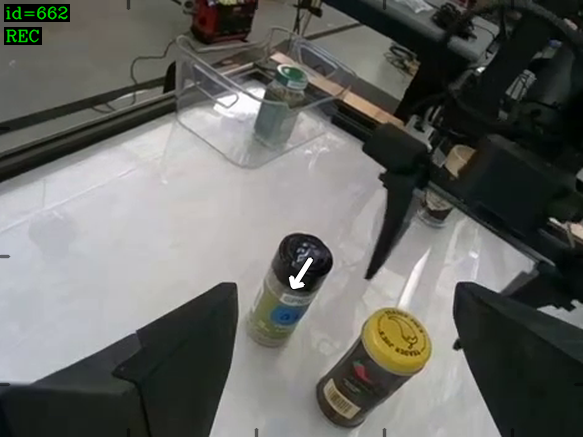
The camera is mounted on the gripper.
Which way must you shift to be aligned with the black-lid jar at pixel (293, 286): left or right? left
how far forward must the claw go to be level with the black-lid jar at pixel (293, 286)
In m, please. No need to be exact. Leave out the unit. 0.18
